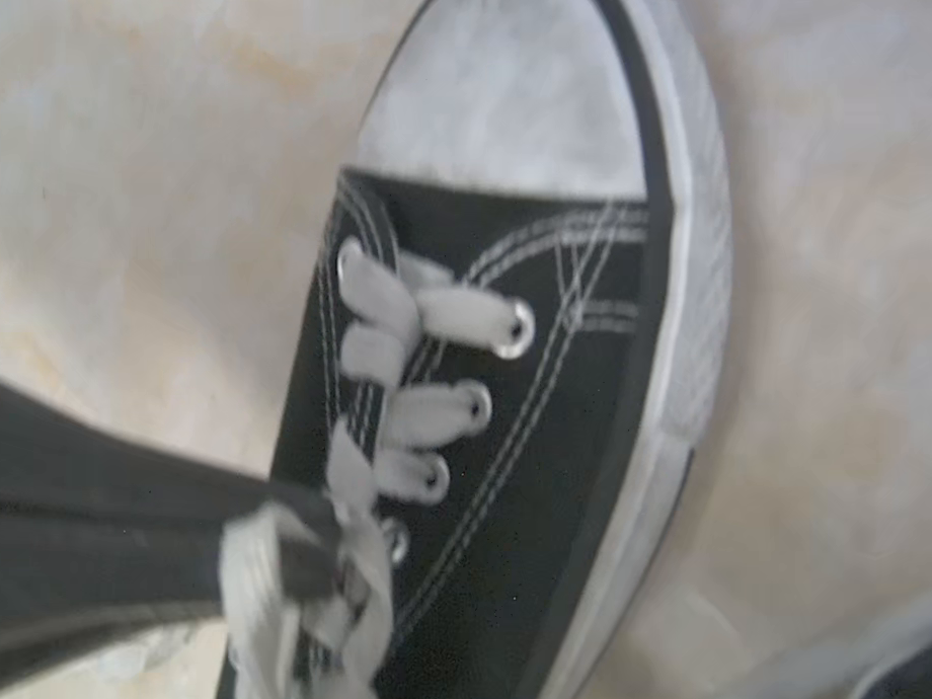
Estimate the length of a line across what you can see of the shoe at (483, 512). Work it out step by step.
True span ~ 7.7 cm
Opposite edges: (278, 447), (648, 565)
Apparent span = sqrt((648 - 278)**2 + (565 - 447)**2) = 388 px
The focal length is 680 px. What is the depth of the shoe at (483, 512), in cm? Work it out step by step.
Depth = focal length * true span / apparent span = 680 * 7.7 / 388 = 13.5 cm
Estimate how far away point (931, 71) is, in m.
0.119
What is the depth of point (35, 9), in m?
0.345
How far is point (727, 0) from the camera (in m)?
0.141
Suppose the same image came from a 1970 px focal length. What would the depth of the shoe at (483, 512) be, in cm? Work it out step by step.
Depth = focal length * true span / apparent span = 1970 * 7.7 / 388 = 39.1 cm
